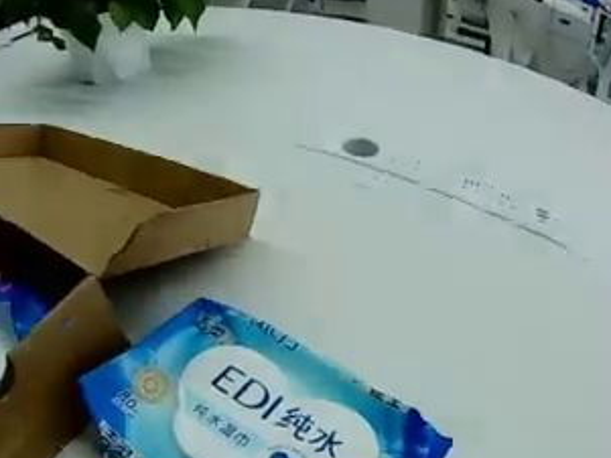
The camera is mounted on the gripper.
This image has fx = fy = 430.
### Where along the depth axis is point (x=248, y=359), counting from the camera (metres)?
Point (x=248, y=359) sits about 0.224 metres away.

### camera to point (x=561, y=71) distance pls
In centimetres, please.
224.5 centimetres.

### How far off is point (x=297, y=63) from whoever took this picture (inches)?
That's 26.9 inches.

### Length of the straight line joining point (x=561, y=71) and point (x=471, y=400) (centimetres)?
The distance is about 276.6 centimetres.

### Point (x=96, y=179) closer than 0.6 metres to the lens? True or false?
true

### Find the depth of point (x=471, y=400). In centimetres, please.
Around 24.9 centimetres.

